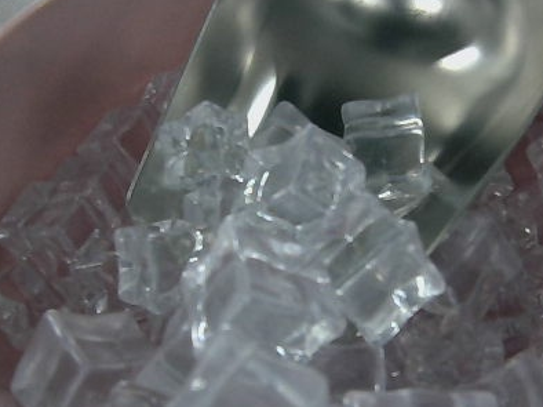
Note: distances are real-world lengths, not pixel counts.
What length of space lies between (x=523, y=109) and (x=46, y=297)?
144 millimetres

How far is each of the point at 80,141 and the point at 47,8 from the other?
0.041 m

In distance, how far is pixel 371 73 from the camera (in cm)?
20.3

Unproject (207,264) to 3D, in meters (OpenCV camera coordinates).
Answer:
(-0.014, 0.013, 0.142)

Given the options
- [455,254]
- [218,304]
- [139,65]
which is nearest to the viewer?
[218,304]

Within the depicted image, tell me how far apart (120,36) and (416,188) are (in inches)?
4.35

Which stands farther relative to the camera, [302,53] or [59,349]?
[302,53]

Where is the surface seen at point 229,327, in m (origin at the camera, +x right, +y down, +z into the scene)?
(-0.008, 0.024, 0.125)

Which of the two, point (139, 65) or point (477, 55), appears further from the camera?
point (139, 65)

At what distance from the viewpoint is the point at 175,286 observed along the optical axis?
16.2 centimetres

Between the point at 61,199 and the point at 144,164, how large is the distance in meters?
0.026

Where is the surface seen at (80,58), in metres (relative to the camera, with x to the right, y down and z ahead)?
(-0.061, -0.046, 0.211)

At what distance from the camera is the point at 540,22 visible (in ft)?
0.615

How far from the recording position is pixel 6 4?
0.373 m

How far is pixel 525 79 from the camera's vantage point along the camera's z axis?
0.613 ft

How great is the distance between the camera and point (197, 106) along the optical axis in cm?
18.8

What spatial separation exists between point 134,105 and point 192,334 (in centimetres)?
11.7

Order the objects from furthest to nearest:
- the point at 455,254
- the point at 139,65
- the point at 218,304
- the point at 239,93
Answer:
the point at 139,65 > the point at 239,93 > the point at 455,254 > the point at 218,304

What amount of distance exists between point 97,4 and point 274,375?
0.146 metres

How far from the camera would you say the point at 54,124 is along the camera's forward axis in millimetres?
206

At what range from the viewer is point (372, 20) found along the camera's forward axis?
0.672ft

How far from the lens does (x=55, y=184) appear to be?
0.651 ft

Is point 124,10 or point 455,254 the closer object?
point 455,254
